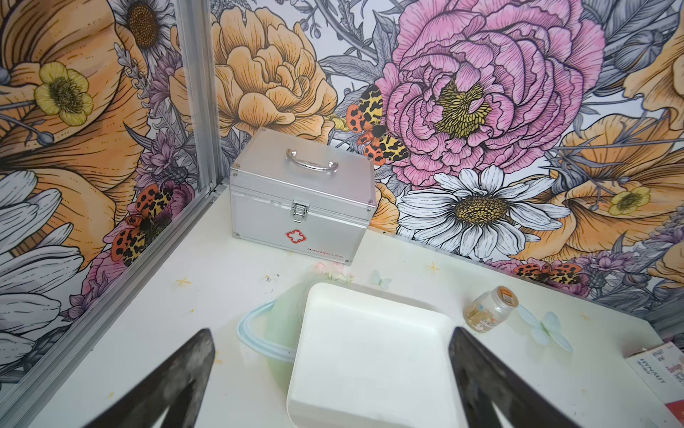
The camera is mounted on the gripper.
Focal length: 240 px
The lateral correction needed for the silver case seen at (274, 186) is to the left.
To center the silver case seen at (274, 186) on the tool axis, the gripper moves 0.102 meters to the left and 0.064 meters down.
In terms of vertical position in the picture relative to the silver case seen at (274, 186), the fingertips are further down.
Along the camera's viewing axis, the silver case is 0.402 meters out.
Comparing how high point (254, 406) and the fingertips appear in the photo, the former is lower.
